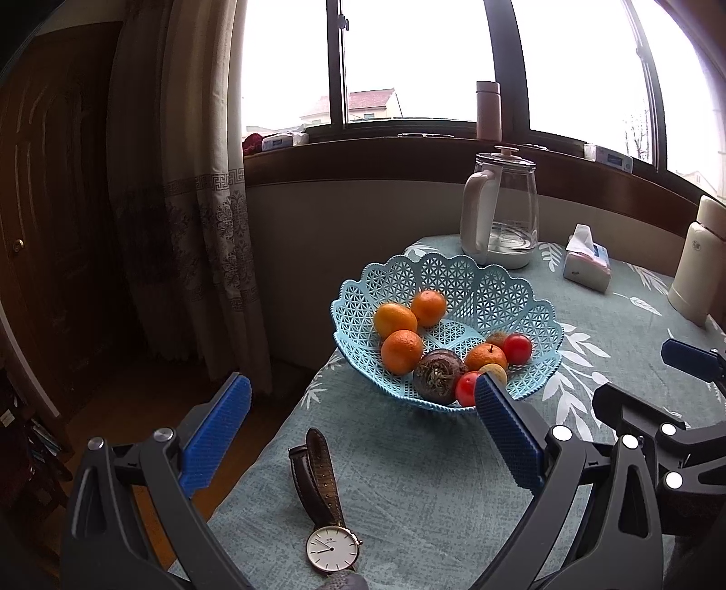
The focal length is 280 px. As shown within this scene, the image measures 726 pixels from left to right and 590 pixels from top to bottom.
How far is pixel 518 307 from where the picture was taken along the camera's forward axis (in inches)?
10.74

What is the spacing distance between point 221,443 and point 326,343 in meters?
0.956

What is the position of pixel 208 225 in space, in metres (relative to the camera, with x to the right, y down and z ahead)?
(-0.494, -0.237, 0.795)

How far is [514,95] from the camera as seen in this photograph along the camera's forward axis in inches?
21.60

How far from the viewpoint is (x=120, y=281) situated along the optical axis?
1.049m

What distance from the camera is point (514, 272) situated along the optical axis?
43.2cm

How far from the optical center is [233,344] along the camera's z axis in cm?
98.9

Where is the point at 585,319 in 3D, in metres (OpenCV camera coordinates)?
(0.306, 0.029, 0.291)

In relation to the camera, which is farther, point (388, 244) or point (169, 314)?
point (169, 314)

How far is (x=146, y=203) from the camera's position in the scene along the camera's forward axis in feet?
2.853

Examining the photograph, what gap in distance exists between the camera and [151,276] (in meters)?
1.014

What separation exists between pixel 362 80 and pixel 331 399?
91.8 cm

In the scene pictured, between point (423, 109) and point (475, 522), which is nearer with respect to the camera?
point (475, 522)

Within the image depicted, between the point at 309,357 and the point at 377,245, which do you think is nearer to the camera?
the point at 377,245

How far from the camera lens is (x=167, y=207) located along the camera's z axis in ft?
2.511

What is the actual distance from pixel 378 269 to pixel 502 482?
0.246 meters

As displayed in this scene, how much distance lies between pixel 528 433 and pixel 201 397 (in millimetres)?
1338
